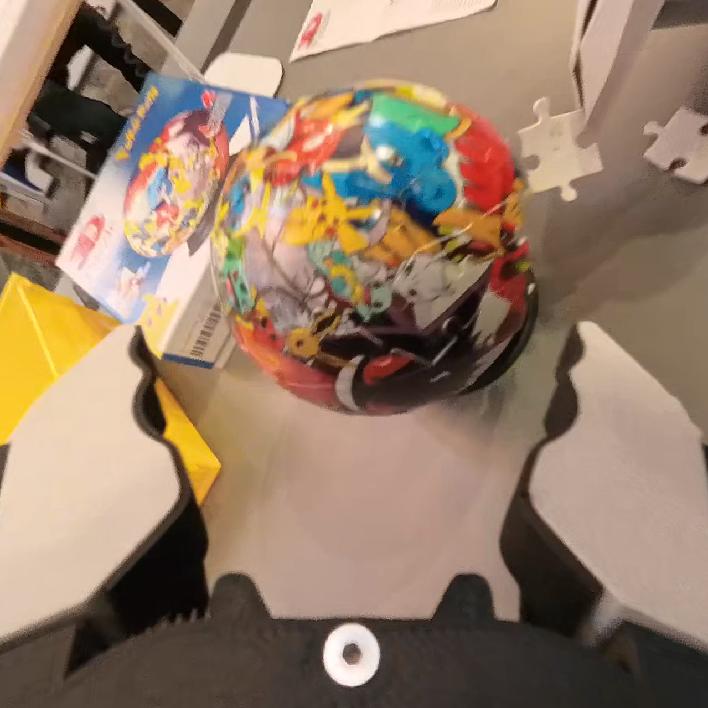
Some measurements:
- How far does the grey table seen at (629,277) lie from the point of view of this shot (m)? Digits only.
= 0.19
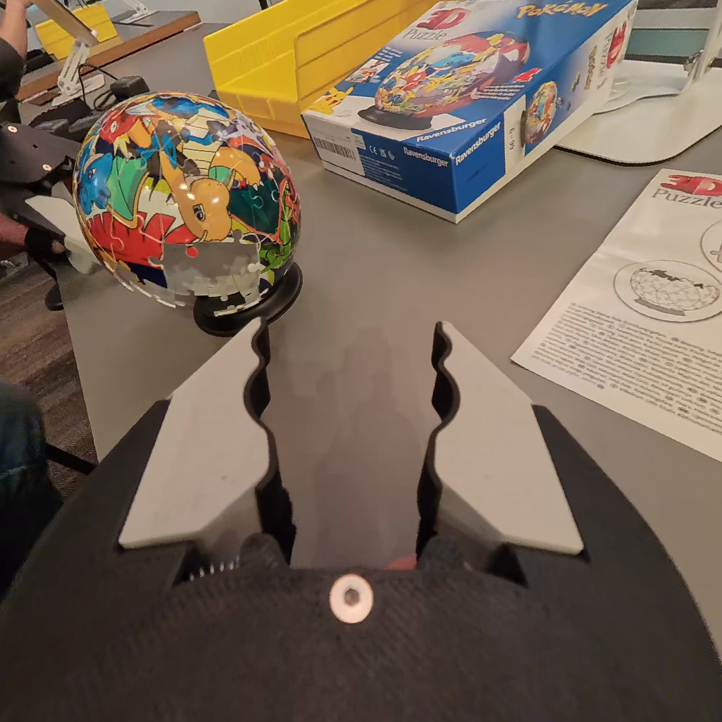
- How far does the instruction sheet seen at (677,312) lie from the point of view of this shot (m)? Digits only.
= 0.19
